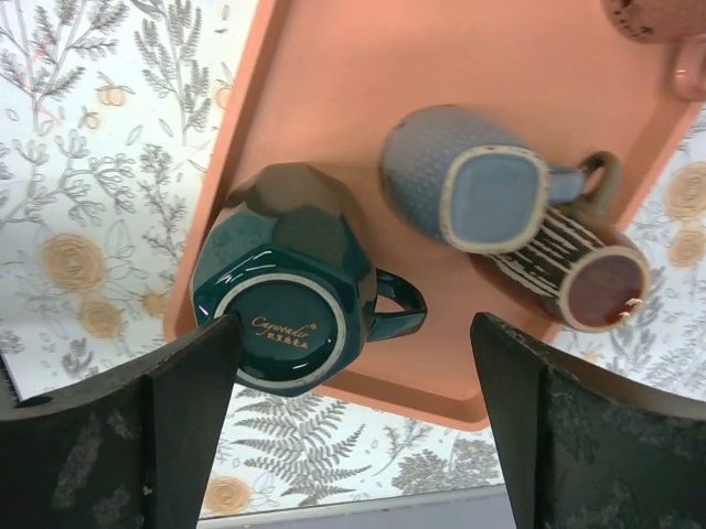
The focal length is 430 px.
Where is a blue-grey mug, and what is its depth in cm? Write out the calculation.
Pixel: (461, 176)
Edges: (441, 240), (505, 128)
Span in the image = sqrt((505 - 441)^2 + (240 - 128)^2) = 129 px
True span: about 5.2 cm
Distance = focal length * true span / span in the image = 430 * 5.2 / 129 = 17.3 cm
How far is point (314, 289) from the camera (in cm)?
14.3
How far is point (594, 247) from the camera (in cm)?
18.2
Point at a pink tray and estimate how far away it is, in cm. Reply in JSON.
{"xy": [332, 71], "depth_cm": 22.6}
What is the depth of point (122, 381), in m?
0.09
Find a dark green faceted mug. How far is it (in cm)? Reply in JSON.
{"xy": [285, 263], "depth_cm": 14.2}
